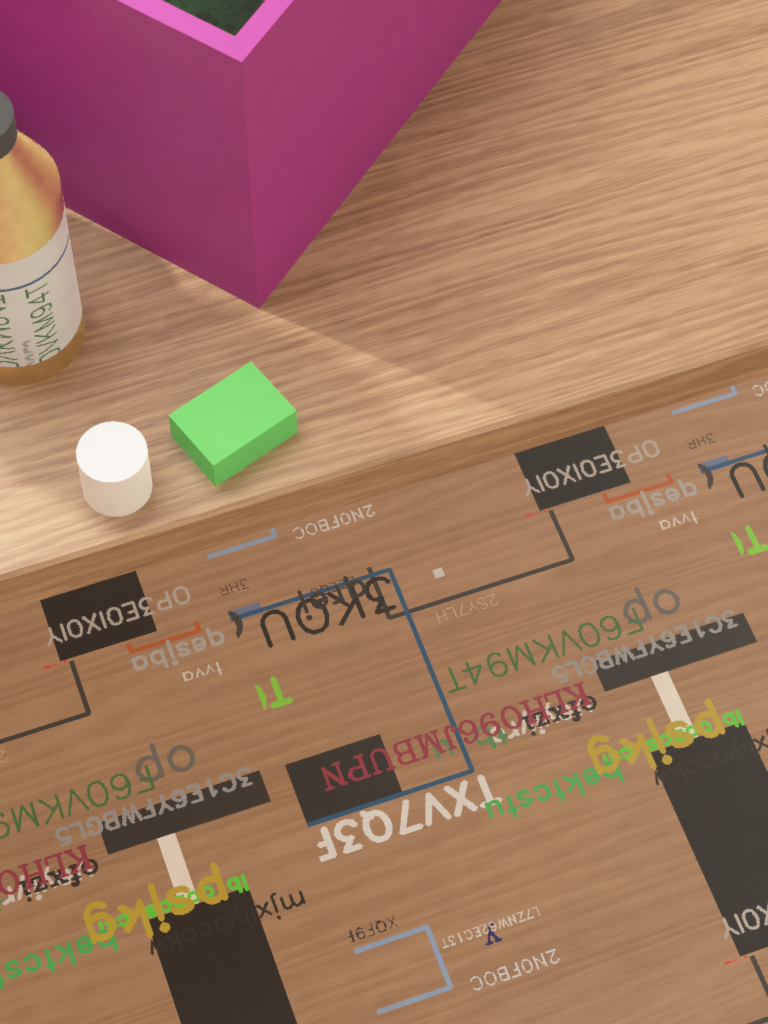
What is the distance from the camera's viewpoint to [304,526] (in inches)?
79.74

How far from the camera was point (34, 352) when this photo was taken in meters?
1.141

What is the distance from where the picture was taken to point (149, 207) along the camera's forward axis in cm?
116.5

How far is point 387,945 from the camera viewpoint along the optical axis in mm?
1856

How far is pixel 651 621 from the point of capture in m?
1.985

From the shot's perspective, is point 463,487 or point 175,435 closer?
point 175,435

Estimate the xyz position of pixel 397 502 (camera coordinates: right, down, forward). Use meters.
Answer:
(0.010, -0.007, 2.036)

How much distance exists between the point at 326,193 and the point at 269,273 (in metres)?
0.047

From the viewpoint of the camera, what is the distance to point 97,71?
1.100m

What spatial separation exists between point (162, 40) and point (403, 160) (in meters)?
0.196

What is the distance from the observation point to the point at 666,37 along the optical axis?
1259mm

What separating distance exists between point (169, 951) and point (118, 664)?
23.0 cm

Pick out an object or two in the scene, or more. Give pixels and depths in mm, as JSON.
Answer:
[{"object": "cap", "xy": [114, 468], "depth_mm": 1105}]

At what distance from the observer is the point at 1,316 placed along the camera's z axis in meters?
1.114

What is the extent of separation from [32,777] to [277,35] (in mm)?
972

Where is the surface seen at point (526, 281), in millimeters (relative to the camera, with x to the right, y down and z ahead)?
(64, -103, 1189)

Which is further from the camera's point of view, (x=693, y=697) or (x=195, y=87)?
(x=693, y=697)

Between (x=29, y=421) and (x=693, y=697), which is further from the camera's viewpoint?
(x=693, y=697)
